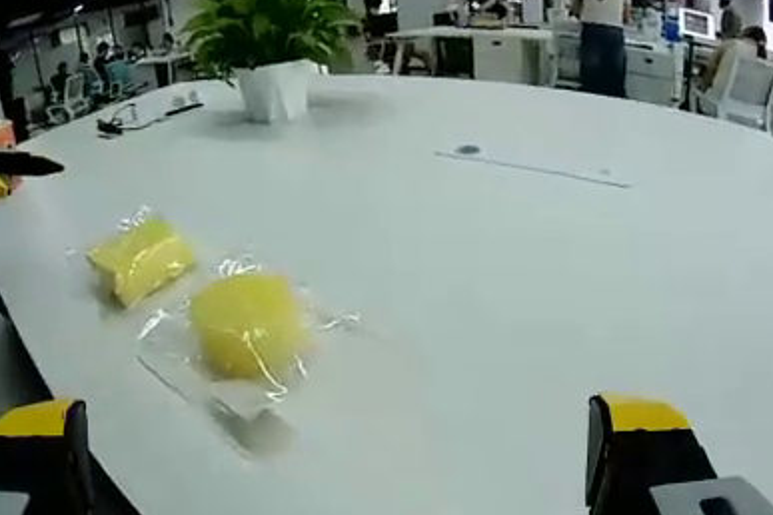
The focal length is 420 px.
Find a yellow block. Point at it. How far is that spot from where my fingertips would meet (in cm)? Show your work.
Where the fingertips would meet: at (373, 391), depth ≈ 12.8 cm
Yellow block: at (248, 318), depth ≈ 26.7 cm
Ahead = object depth - fingertip depth = 26.7 - 12.8 = 13.9 cm
Right of the fingertips ≈ -7.0 cm
Down from the fingertips ≈ 1.0 cm
Distance = √(ahead² + right² + down²) = √(13.9² + (-7.0)² + 1.0²) = 15.6 cm
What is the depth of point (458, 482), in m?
0.188
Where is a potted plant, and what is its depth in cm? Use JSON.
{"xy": [266, 36], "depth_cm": 76.5}
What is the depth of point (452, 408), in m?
0.234
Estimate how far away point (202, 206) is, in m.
0.539
